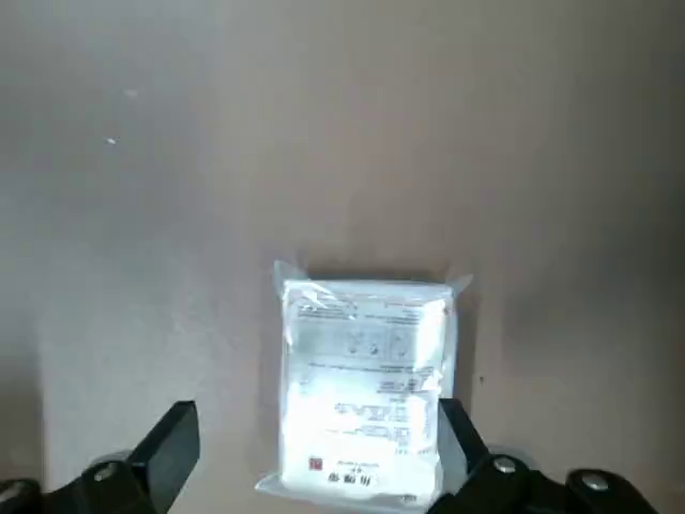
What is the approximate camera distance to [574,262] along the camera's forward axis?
17.5 centimetres

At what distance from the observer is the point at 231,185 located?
0.638 feet

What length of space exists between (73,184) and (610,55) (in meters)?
0.251

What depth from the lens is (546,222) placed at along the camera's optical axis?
6.90 inches

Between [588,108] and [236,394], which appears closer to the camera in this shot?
[588,108]

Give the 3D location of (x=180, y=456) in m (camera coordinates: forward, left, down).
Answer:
(0.124, 0.049, 0.060)

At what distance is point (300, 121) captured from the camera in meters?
0.187

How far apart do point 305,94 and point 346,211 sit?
0.055 metres

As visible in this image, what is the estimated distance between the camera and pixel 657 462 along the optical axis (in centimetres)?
17.7

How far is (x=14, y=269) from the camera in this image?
21.6cm

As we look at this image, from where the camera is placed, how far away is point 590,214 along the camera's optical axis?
172mm

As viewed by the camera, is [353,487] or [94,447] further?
[94,447]

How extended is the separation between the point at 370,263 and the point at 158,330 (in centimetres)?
11.2

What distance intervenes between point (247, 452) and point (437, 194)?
155mm

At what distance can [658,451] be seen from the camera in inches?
6.97

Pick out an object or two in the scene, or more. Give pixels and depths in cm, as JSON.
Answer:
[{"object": "gauze", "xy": [364, 365], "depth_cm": 17.8}]

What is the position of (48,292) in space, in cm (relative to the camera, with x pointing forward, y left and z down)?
(21.5, 15.4, 1.8)

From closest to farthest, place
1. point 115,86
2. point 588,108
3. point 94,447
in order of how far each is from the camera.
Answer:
point 588,108 < point 115,86 < point 94,447
